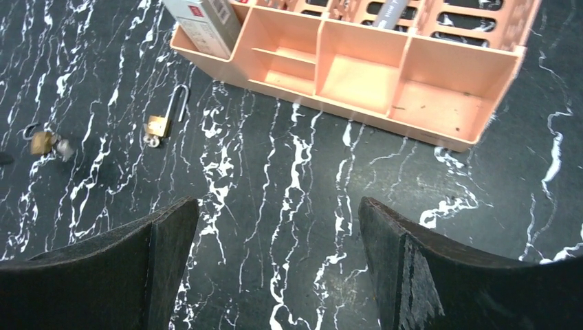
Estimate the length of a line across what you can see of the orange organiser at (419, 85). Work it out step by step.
Real size ≈ 32.1 cm
Edge pixels: (210, 75), (515, 75)
Size in the image = 515 - 210 = 305 px
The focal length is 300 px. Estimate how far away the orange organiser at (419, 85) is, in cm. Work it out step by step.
Depth = focal length · real size / size in the image = 300 · 32.1 / 305 = 31.6 cm
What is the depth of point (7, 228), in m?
0.497
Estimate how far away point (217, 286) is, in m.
0.368
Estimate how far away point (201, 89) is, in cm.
41.4
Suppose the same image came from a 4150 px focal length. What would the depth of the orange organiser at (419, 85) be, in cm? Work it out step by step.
Depth = focal length · real size / size in the image = 4150 · 32.1 / 305 = 436.8 cm
